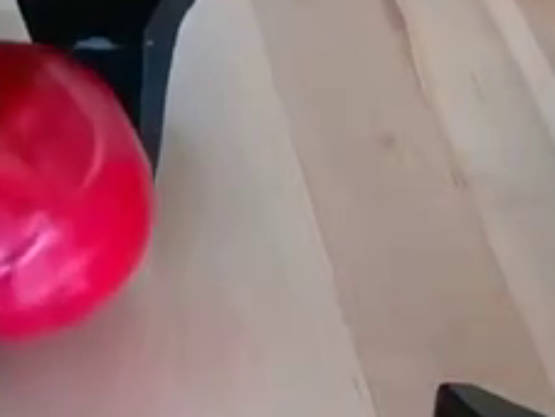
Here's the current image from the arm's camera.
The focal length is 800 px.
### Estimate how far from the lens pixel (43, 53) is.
0.181 m

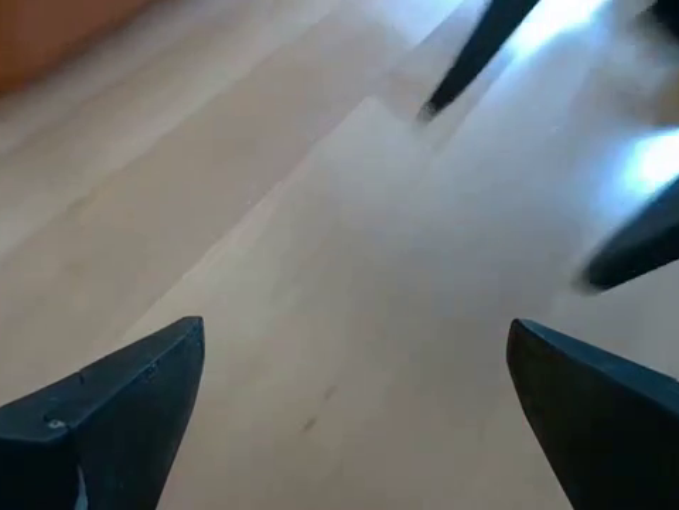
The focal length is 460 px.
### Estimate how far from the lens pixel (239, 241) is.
0.186 m

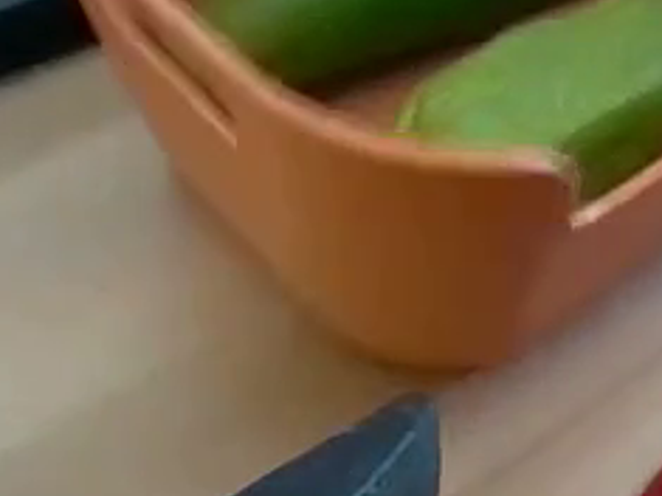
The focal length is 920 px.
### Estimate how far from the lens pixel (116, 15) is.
0.176 m

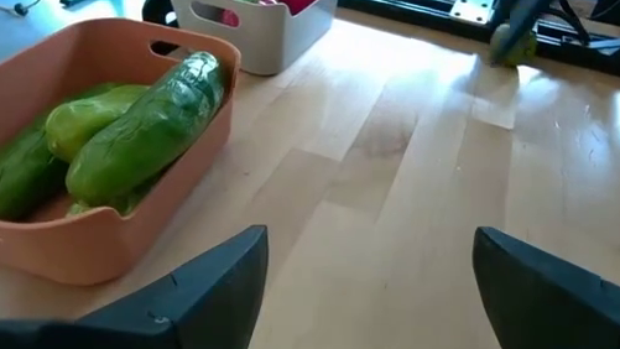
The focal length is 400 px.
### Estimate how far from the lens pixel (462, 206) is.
0.317 m

